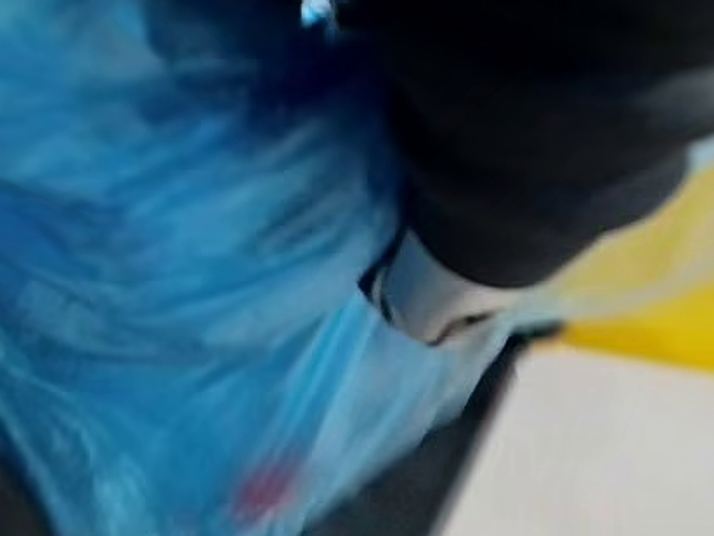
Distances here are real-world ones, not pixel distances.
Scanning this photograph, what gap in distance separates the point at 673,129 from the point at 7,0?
9.3 cm

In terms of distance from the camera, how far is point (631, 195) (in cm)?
6.2

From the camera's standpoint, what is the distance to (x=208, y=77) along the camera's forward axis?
0.074m

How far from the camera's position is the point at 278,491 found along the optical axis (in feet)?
0.412

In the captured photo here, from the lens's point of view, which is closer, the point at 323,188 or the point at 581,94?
the point at 581,94

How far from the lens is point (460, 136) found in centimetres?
6.0

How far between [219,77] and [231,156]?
0.011 metres

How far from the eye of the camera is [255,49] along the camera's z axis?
0.238ft

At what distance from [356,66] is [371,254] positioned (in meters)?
0.029

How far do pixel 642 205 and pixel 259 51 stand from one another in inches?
2.12

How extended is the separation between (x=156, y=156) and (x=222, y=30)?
2.2 centimetres

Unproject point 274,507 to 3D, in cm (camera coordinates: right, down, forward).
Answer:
(-2.1, 6.0, 13.1)

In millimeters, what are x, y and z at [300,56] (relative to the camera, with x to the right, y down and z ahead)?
(-8, -30, 73)

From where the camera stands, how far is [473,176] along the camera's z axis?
64 millimetres

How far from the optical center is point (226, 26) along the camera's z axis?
0.233 feet

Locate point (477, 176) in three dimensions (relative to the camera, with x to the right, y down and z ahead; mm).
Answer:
(15, -11, 64)

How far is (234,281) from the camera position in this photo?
88mm

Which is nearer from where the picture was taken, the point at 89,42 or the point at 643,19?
the point at 643,19

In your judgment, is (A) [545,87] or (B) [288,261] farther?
(B) [288,261]

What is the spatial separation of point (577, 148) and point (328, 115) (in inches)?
1.37

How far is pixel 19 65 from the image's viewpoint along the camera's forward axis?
0.276 ft
